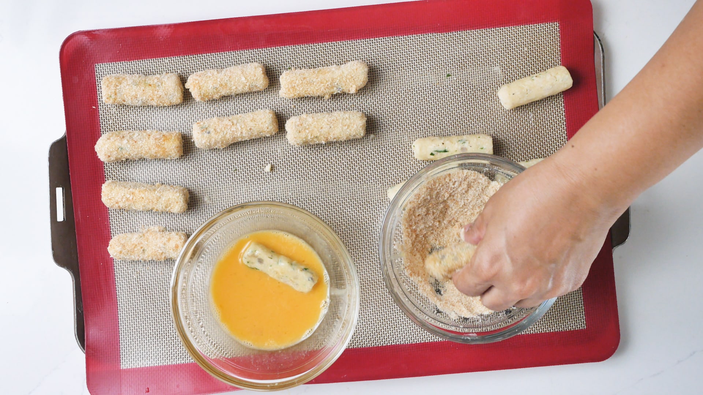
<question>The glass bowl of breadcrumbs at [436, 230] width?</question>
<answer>138 millimetres</answer>
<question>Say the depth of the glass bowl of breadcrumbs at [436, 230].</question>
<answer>421 millimetres</answer>
